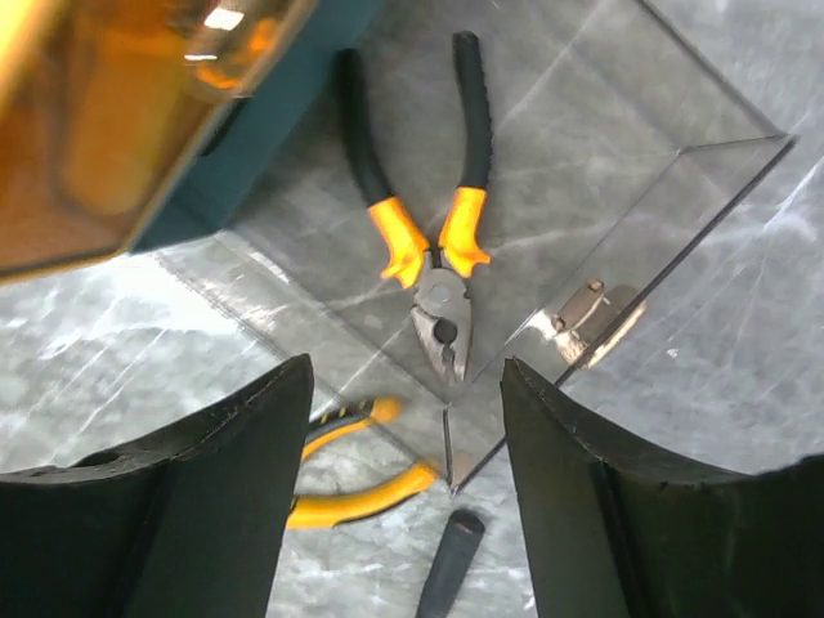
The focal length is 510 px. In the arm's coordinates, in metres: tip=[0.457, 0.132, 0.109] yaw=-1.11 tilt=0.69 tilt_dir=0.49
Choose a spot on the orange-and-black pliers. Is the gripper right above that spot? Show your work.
Orange-and-black pliers: at (439, 269)
Where the gripper would land: (416, 317)
Error right in the image ~ 0.009 m
Error up in the image ~ 0.021 m
Image right, in the arm's axes = (cos(yaw), sin(yaw)) = (cos(-1.11), sin(-1.11)) = (0.445, -0.896)
Image up, in the arm's axes = (-sin(yaw), cos(yaw)) = (0.896, 0.445)
Move = error right * image right + error up * image up = 0.009 * (0.445, -0.896) + 0.021 * (0.896, 0.445) = (0.023, 0.001) m
New position = tip + move = (0.457, 0.132) + (0.023, 0.001) = (0.480, 0.133) m
Length of the move = sqrt(0.023**2 + 0.001**2) = 0.023 m
Lined up (within 0.02 m)? 0.023 >= 0.02, so no
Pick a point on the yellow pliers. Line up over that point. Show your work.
Yellow pliers: at (313, 511)
Where the gripper would land: (416, 317)
Error right in the image ~ -0.052 m
Error up in the image ~ -0.099 m
Image right, in the arm's axes = (cos(yaw), sin(yaw)) = (cos(-1.11), sin(-1.11)) = (0.445, -0.896)
Image up, in the arm's axes = (-sin(yaw), cos(yaw)) = (0.896, 0.445)
Move = error right * image right + error up * image up = -0.052 * (0.445, -0.896) + (-0.099) * (0.896, 0.445) = (-0.112, 0.003) m
New position = tip + move = (0.457, 0.132) + (-0.112, 0.003) = (0.345, 0.135) m
Length of the move = sqrt((-0.112)**2 + 0.003**2) = 0.112 m
Lined up to begin with (within 0.02 m)? 0.112 >= 0.02, so no
